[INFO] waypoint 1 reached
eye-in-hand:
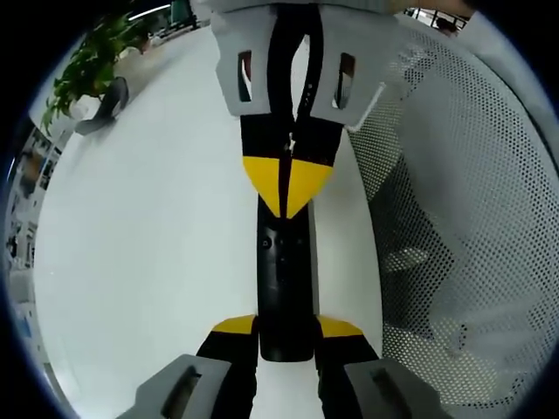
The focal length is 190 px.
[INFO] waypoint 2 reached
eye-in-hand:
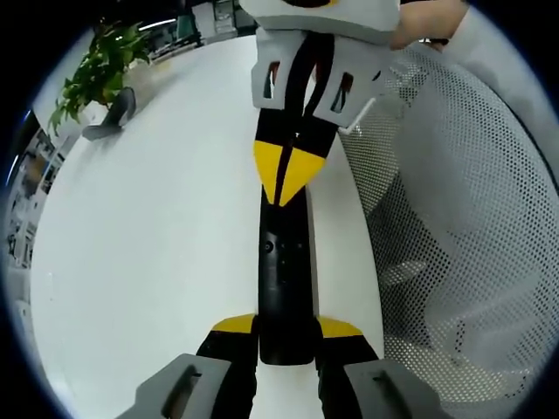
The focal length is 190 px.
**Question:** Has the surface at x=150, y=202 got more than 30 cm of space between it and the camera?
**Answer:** No.

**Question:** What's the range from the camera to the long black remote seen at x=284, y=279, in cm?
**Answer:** ~12 cm.

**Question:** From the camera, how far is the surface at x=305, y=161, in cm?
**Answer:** ~11 cm.

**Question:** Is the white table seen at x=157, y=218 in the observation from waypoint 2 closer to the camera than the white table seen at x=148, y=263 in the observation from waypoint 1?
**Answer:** No.

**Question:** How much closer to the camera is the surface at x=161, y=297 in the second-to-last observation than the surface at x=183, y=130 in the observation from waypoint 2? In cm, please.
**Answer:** 9 cm.

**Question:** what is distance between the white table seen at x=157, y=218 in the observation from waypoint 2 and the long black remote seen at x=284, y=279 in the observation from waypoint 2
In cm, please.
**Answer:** ~15 cm.

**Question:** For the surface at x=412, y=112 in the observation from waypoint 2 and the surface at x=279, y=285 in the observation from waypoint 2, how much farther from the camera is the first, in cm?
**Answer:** ~3 cm.

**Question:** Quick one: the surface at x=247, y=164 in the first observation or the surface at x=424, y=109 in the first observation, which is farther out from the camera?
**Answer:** The surface at x=424, y=109 in the first observation.

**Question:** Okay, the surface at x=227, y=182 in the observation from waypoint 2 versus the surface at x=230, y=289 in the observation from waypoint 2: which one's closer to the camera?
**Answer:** The surface at x=230, y=289 in the observation from waypoint 2.

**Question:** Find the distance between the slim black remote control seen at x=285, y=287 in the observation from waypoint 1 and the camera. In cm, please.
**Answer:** ~12 cm.

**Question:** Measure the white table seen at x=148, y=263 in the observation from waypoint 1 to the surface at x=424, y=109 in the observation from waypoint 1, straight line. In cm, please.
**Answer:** ~32 cm.

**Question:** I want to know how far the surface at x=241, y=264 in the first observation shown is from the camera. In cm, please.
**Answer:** ~14 cm.

